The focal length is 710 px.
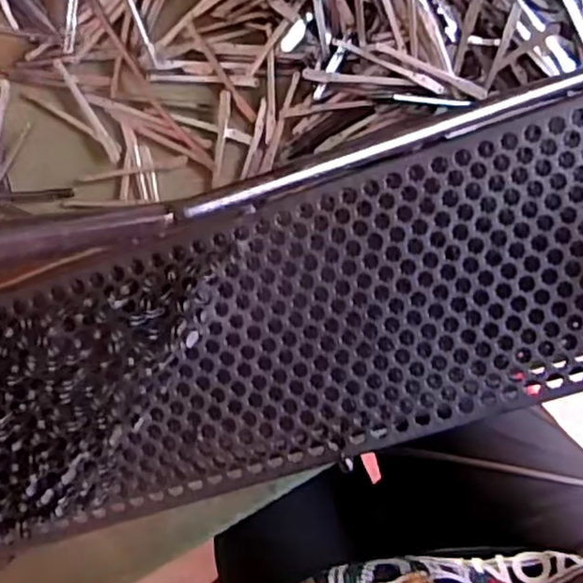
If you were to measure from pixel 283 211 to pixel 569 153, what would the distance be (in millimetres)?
144

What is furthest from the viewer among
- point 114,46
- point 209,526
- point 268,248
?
point 209,526

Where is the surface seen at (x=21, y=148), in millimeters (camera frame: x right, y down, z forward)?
(-167, -89, 445)

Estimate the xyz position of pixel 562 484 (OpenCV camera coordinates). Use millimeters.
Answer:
(190, 135, 489)

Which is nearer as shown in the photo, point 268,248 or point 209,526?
point 268,248

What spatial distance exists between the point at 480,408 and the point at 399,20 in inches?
8.43

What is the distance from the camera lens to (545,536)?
477mm

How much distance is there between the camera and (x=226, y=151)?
42.5cm

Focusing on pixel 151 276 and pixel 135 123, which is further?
pixel 135 123

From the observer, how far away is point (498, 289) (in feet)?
1.168

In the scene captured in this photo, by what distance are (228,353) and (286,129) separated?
138 millimetres

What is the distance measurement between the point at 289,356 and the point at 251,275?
48 mm

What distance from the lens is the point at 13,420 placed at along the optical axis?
38.8cm

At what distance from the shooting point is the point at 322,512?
56.8 cm

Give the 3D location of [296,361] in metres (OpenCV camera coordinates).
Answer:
(0.003, 0.038, 0.378)

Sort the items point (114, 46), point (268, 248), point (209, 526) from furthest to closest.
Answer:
point (209, 526) → point (114, 46) → point (268, 248)

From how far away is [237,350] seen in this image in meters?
0.382

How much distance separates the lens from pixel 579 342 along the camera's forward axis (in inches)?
14.02

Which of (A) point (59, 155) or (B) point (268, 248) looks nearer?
(B) point (268, 248)

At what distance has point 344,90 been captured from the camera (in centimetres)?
40.6

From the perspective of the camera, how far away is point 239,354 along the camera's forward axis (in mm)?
382

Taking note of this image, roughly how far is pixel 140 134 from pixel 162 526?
25.5cm

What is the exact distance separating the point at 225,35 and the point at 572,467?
374mm
